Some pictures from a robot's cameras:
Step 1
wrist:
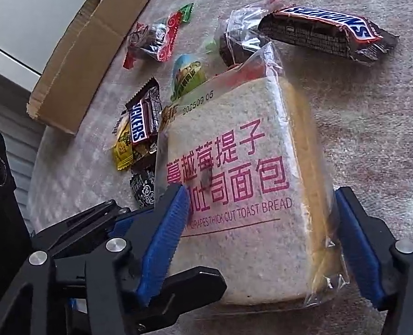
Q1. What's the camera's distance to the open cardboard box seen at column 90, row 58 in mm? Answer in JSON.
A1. {"value_mm": 330}

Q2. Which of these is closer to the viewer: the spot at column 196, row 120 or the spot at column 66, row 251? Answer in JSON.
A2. {"value": "spot at column 196, row 120"}

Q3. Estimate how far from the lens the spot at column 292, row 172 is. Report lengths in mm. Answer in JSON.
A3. {"value_mm": 97}

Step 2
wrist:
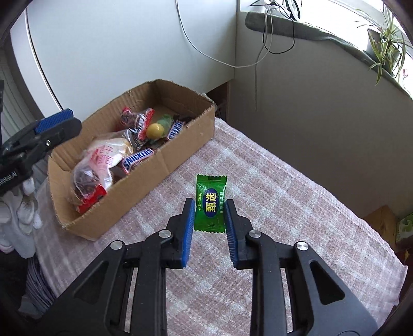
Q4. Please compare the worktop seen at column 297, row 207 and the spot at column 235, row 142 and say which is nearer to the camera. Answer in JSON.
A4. {"value": "worktop seen at column 297, row 207"}

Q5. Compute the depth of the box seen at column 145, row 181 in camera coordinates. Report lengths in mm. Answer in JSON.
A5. {"value_mm": 178}

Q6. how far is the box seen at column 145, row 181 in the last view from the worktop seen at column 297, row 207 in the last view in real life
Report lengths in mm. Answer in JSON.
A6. {"value_mm": 200}

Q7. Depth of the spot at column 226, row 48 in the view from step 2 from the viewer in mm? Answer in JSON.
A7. {"value_mm": 483}

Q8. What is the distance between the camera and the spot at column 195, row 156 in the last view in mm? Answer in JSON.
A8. {"value_mm": 239}

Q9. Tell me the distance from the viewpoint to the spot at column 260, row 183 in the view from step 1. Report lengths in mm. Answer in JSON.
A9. {"value_mm": 104}

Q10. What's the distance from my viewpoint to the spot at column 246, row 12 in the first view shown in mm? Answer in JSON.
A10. {"value_mm": 167}

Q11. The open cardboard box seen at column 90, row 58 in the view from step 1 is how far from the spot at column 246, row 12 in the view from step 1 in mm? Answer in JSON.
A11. {"value_mm": 246}

